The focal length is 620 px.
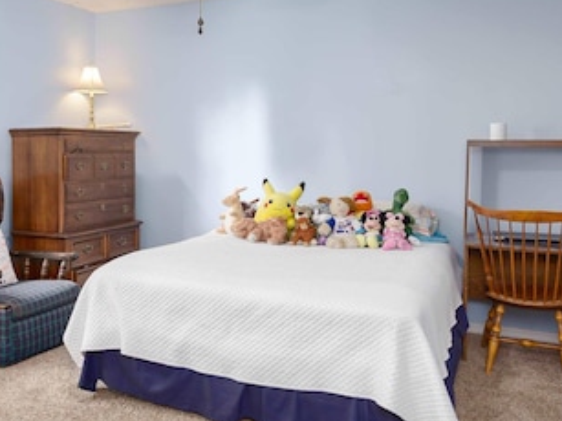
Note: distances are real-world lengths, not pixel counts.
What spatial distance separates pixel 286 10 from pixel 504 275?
8.34 ft

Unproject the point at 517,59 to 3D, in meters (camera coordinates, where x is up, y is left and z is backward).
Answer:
(1.04, -1.57, -4.54)

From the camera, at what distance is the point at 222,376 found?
283 centimetres

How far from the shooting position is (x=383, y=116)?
4.83m

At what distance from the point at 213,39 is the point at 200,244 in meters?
2.14

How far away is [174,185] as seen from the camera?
541 cm

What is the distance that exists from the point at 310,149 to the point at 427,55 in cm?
108

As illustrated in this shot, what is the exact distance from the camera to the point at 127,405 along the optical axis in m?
3.01

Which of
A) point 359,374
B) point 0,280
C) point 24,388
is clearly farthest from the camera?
point 0,280

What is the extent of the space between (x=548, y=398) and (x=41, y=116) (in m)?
3.99

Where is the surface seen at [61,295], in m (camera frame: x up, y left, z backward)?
(-0.56, 1.42, -3.85)

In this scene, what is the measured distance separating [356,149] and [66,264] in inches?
92.1

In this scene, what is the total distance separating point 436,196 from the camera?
4.76 m

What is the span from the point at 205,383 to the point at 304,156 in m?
2.50

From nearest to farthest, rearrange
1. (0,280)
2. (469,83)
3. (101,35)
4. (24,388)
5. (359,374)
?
(359,374), (24,388), (0,280), (469,83), (101,35)

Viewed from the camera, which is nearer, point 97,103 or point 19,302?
point 19,302

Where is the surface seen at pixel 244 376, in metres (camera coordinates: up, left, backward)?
(-0.73, 0.17, -2.79)

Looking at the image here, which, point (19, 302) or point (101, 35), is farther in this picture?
point (101, 35)

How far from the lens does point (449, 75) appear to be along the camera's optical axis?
467 cm

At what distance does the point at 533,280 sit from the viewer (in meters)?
3.84

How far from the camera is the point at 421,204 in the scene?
4.76 m

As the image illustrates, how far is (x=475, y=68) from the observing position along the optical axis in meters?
4.62
